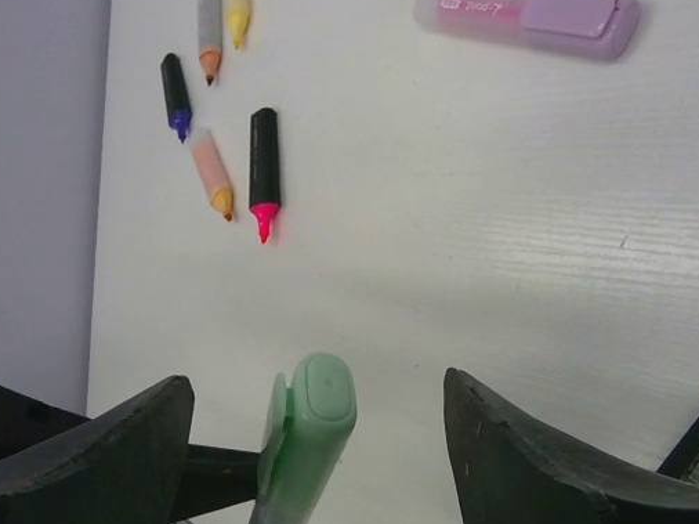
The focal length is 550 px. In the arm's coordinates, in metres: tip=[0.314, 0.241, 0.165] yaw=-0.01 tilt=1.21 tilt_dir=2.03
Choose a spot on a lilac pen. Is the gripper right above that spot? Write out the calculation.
Lilac pen: at (564, 21)
Spot straight below the gripper: (565, 379)
Offset right in the image ≈ 0.022 m
Offset up in the image ≈ 0.144 m
Image right, in the arm's axes = (cos(yaw), sin(yaw)) = (cos(-0.01), sin(-0.01)) = (1.000, -0.010)
Image up, in the arm's axes = (-sin(yaw), cos(yaw)) = (0.010, 1.000)
Move = offset right × image right + offset up × image up = 0.022 × (1.000, -0.010) + 0.144 × (0.010, 1.000) = (0.023, 0.144) m
Goal = tip + move = (0.314, 0.241) + (0.023, 0.144) = (0.337, 0.385) m
Distance to move = √(0.023² + 0.144²) = 0.146 m
Lined up (within 0.02 m)? 0.146 ≥ 0.02, so no
